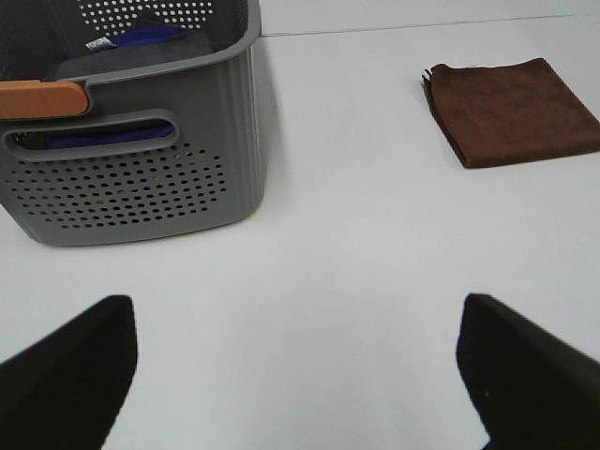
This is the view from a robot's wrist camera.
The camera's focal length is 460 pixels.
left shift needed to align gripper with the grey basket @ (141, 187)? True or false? True.
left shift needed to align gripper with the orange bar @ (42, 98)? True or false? True.
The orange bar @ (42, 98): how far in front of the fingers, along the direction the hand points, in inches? 7.5 inches.
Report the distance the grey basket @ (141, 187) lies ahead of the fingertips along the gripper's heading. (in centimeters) 25.2 centimeters.
